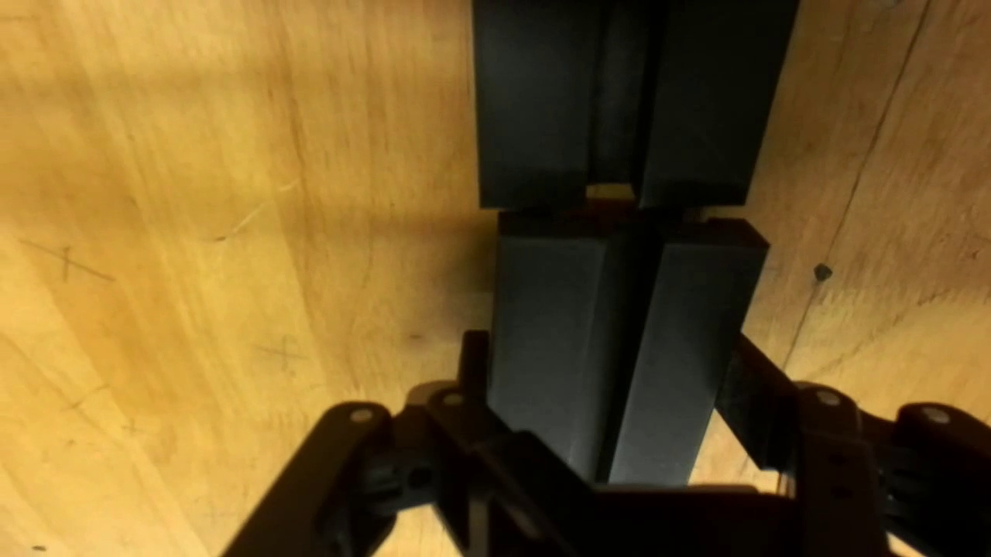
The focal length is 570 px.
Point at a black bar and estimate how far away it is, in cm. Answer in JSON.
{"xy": [714, 252], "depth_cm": 12.6}
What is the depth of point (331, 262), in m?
0.167
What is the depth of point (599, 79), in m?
0.121
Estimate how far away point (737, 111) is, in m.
0.119
